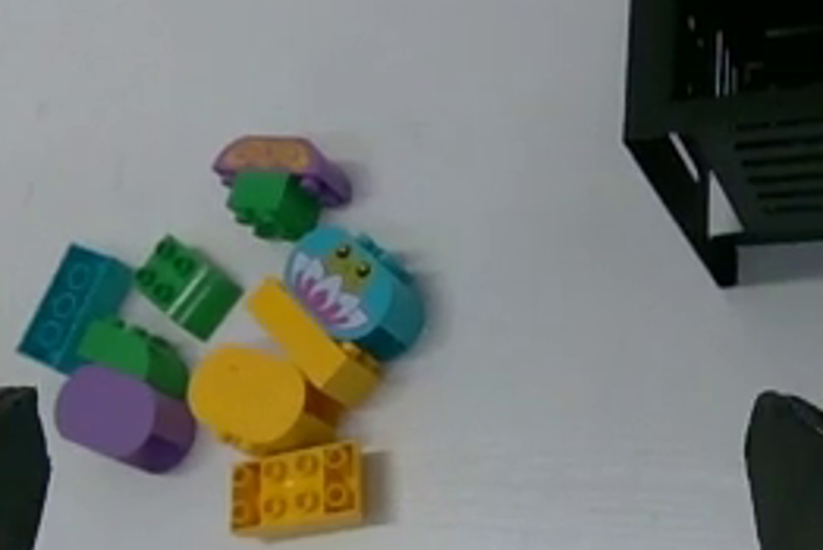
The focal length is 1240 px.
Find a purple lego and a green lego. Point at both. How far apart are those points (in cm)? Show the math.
Purple lego: pixel (120, 416), depth ≈ 56.4 cm
Green lego: pixel (268, 202), depth ≈ 57.4 cm
Gap in the image plane ≈ 11.8 cm
Depth gap = 57.4 - 56.4 = 1.0 cm
Straight-line distance = √(gap in the image plane² + depth gap²) = √(11.8² + 1.0²) = 11.8 cm
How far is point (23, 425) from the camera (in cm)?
14.5
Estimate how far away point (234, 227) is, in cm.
61.8
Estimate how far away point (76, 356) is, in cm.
61.3
